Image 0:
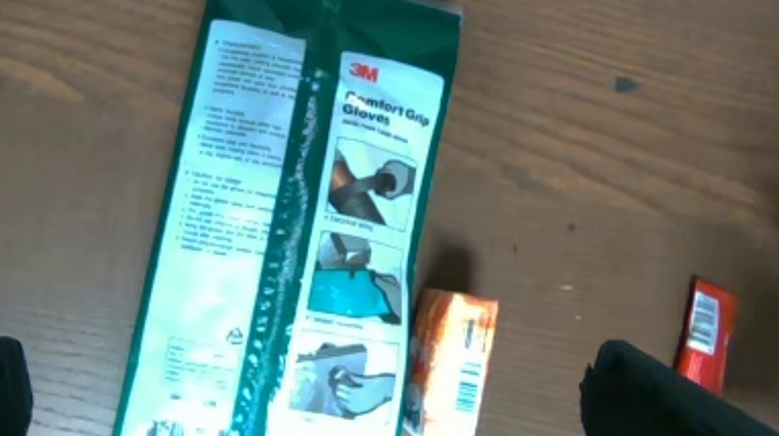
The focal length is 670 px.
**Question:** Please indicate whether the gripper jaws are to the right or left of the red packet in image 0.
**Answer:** Left.

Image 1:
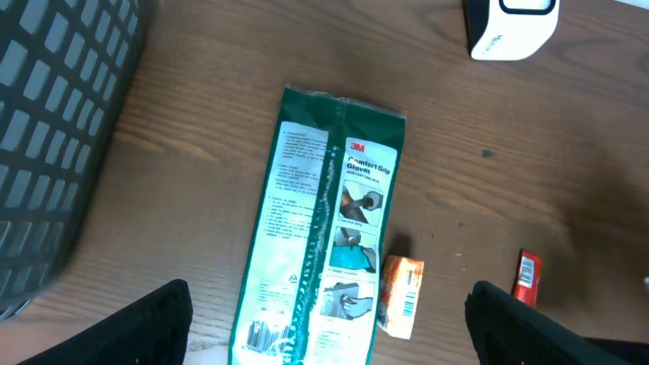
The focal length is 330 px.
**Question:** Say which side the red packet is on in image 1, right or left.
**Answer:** Right.

